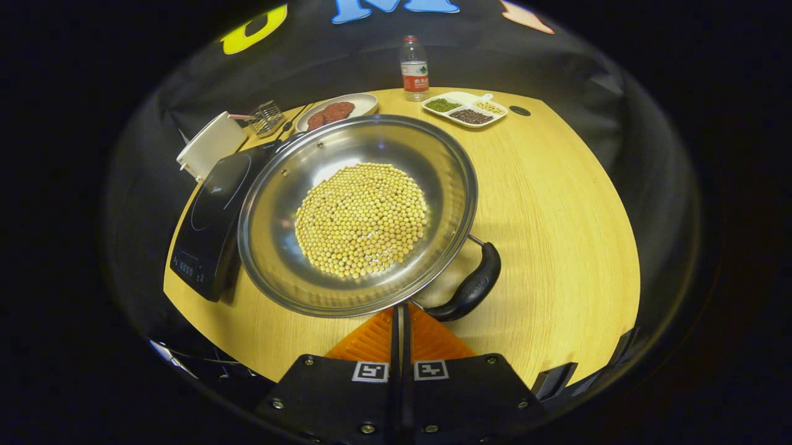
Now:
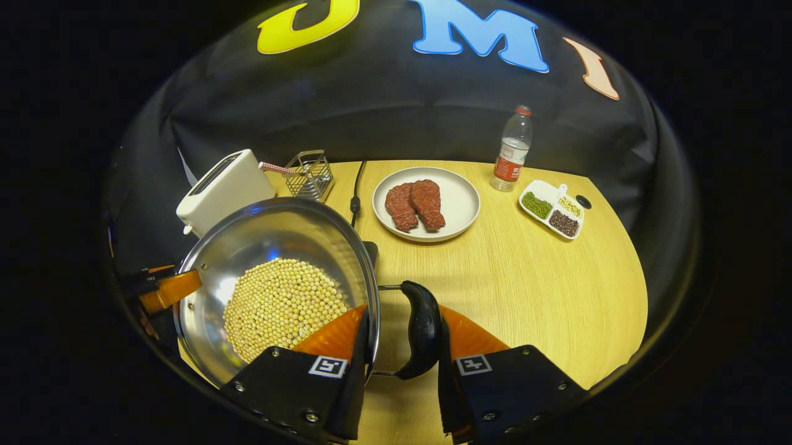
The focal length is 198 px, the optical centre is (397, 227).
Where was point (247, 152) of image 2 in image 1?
[223, 113]
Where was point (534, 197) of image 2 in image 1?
[445, 101]
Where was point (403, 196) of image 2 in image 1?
[320, 114]
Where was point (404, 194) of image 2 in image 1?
[322, 112]
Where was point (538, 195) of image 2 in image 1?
[450, 100]
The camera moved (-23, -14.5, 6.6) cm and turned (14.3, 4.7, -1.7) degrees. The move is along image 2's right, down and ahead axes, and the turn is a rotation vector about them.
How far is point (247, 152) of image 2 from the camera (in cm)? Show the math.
Same point in image 1: (223, 113)
Lens distortion: too large to triangulate
Depth ≈ 29.0 cm
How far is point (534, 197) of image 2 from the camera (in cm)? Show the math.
Same point in image 1: (445, 101)
Lens distortion: too large to triangulate
Depth ≈ 37.3 cm
